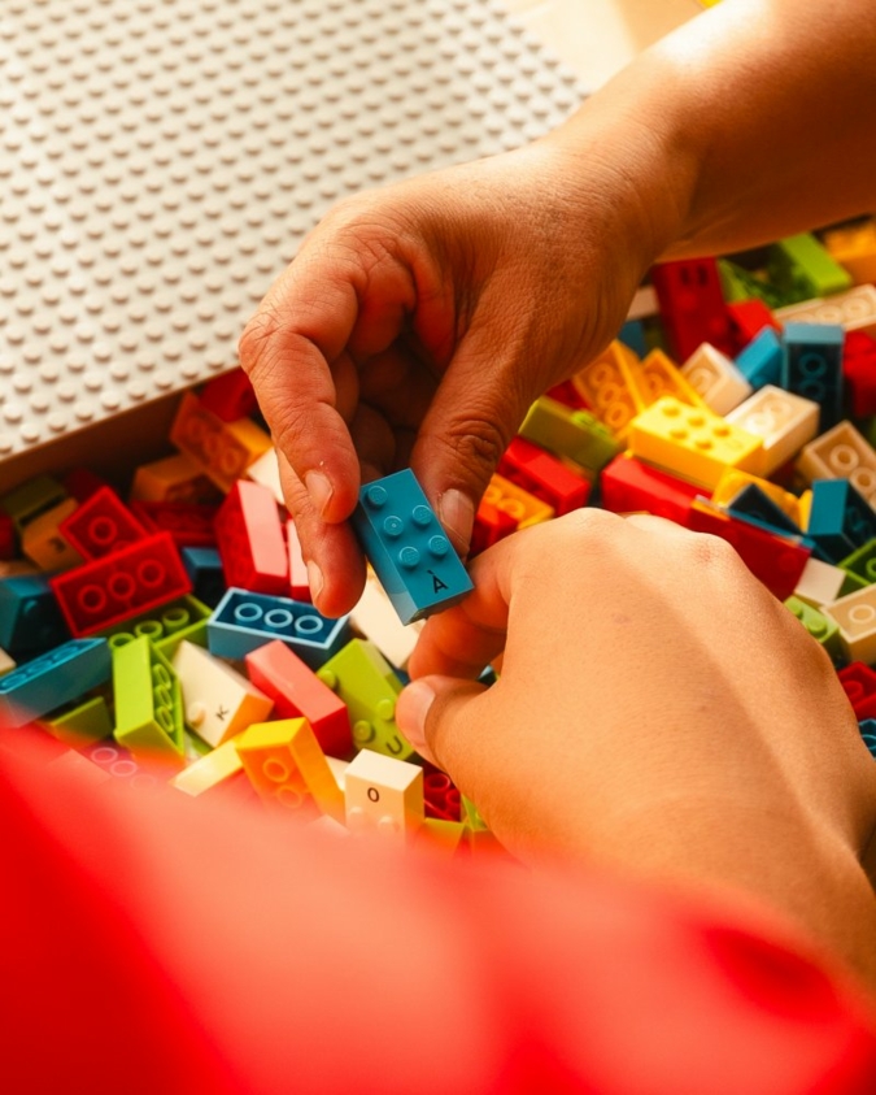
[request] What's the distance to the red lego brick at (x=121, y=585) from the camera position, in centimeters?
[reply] Somewhere near 42.5 centimeters.
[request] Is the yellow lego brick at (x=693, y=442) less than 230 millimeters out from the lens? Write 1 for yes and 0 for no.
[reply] 0
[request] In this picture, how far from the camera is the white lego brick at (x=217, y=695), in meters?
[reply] Close to 0.406 meters.
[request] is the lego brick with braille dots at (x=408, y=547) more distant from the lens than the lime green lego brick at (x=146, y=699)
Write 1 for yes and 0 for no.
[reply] 0
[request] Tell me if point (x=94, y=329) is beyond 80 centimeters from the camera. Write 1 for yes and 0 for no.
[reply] 0
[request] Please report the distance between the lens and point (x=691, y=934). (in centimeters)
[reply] Somewhere near 22.9 centimeters.
